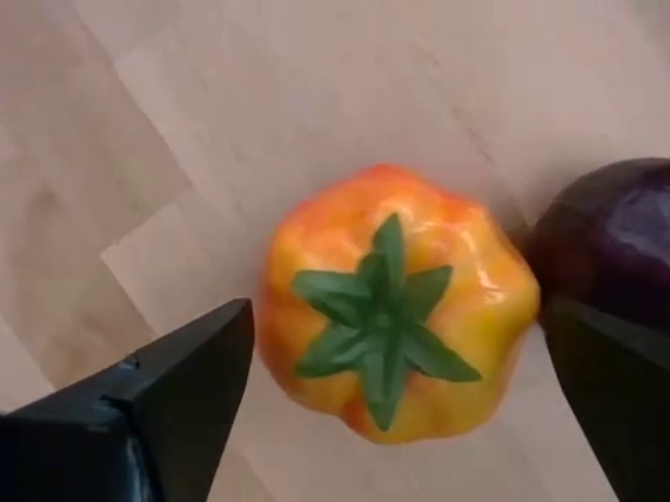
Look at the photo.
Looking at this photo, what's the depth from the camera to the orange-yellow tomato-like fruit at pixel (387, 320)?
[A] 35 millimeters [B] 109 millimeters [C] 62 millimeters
[B] 109 millimeters
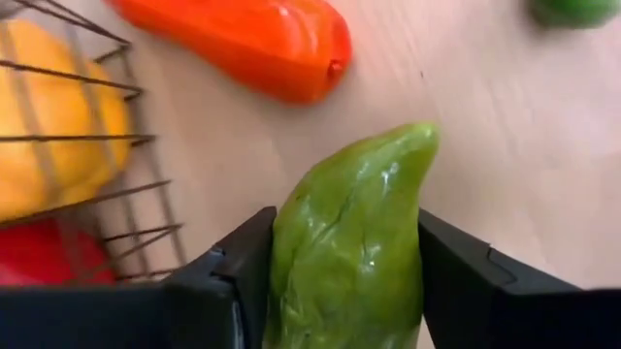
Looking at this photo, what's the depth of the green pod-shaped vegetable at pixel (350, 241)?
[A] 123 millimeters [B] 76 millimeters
[B] 76 millimeters
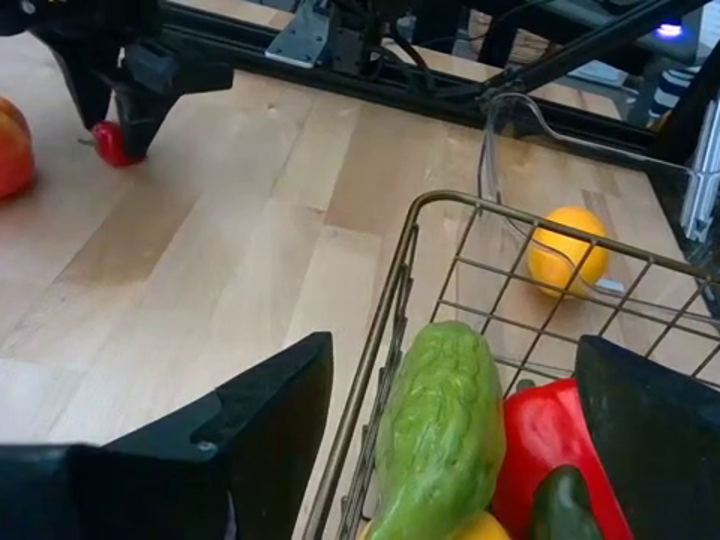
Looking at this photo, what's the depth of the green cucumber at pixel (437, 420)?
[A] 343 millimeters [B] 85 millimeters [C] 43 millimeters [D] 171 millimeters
[D] 171 millimeters
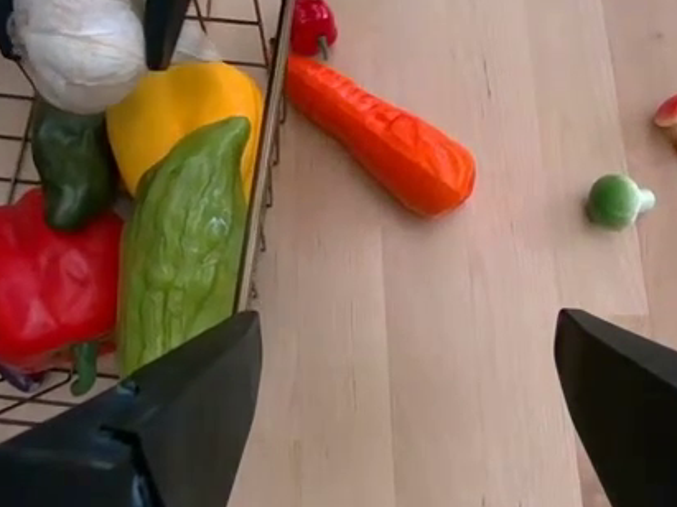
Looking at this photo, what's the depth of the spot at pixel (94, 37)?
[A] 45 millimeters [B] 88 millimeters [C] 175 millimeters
[C] 175 millimeters
